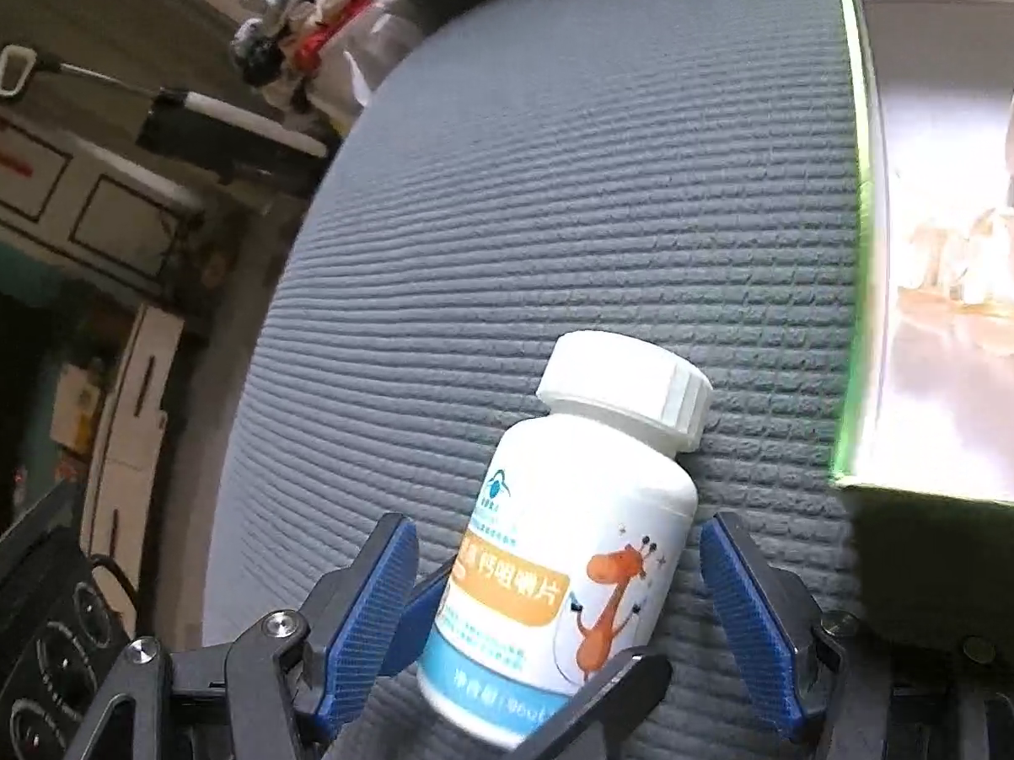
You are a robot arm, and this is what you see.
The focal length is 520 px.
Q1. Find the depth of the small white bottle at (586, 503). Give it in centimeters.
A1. Depth: 10.1 cm.

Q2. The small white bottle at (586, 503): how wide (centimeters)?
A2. 4.6 cm or so.

